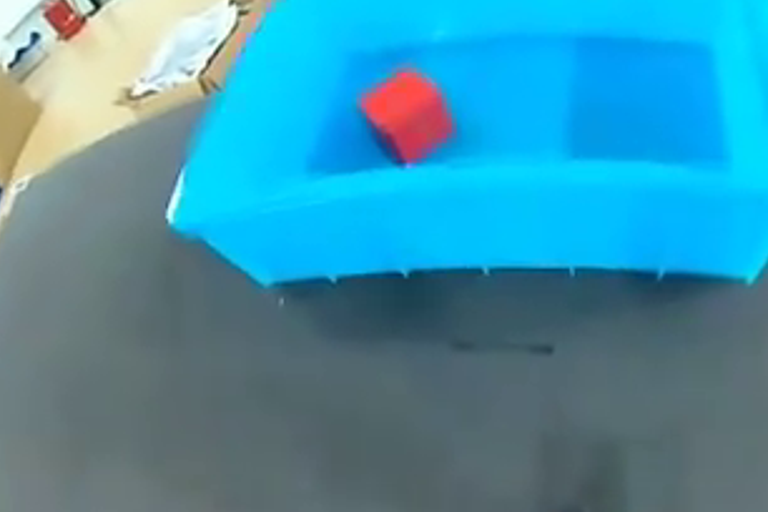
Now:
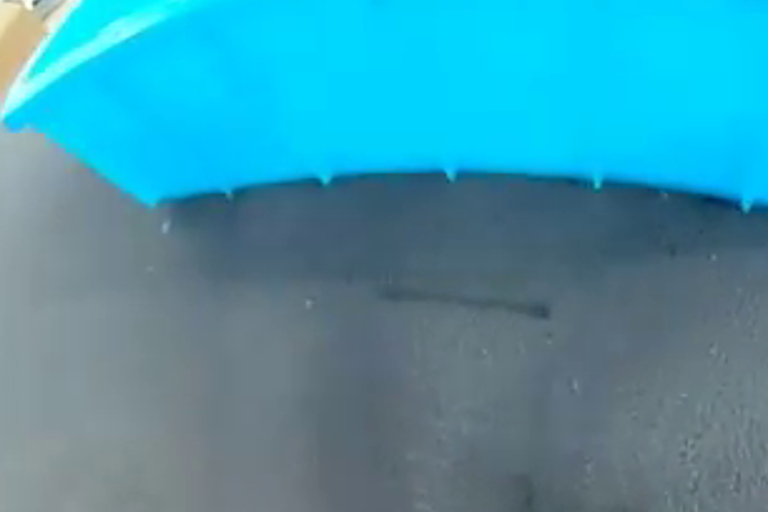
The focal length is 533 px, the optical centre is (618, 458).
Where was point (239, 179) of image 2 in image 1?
[343, 272]
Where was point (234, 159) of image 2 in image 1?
[341, 260]
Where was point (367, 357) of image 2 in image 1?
[449, 381]
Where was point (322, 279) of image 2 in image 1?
[414, 337]
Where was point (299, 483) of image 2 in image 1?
[412, 456]
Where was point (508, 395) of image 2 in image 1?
[534, 396]
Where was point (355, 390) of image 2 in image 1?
[443, 400]
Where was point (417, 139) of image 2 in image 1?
[466, 251]
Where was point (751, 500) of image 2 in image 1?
[675, 442]
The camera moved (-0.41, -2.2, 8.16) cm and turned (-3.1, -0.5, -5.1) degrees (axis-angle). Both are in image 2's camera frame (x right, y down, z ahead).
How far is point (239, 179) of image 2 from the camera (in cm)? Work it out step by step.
Match in image 1: (343, 272)
Lens distortion: too large to triangulate
Estimated depth ≈ 9.7 cm
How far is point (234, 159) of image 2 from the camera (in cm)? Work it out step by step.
Match in image 1: (341, 260)
Lens distortion: too large to triangulate
Estimated depth ≈ 8.7 cm
